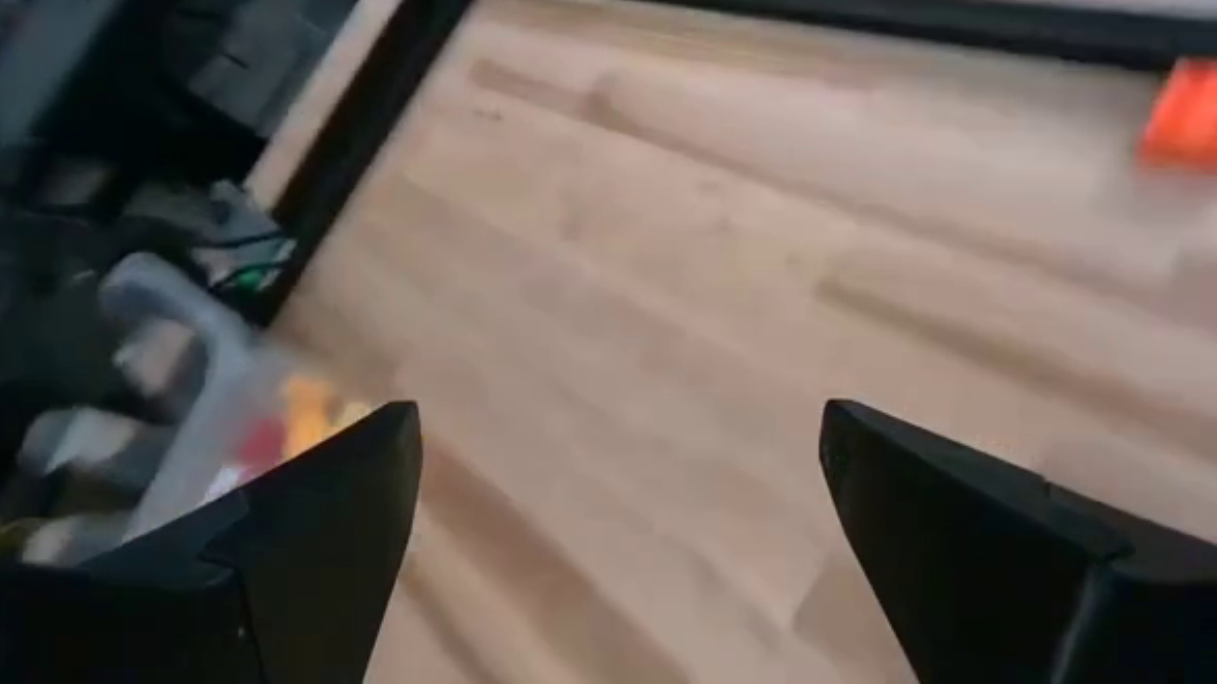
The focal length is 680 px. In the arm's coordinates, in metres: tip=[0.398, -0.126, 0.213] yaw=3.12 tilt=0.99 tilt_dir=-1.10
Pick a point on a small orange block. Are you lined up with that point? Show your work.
Small orange block: pixel (1178, 144)
Going straight down, the gripper lands at: (910, 562)
Error right in the image ≈ 0.127 m
Error up in the image ≈ 0.140 m
Image right, in the arm's axes = (cos(yaw), sin(yaw)) = (cos(3.12), sin(3.12)) = (-1.000, 0.022)
Image up, in the arm's axes = (-sin(yaw), cos(yaw)) = (-0.022, -1.000)
Move = error right × image right + error up × image up = 0.127 × (-1.000, 0.022) + 0.140 × (-0.022, -1.000) = (-0.130, -0.137) m
New position = tip + move = (0.398, -0.126) + (-0.130, -0.137) = (0.268, -0.263) m
Length of the move = √((-0.130)² + (-0.137)²) = 0.189 m
Lined up (within 0.02 m)? 0.189 ≥ 0.02, so no
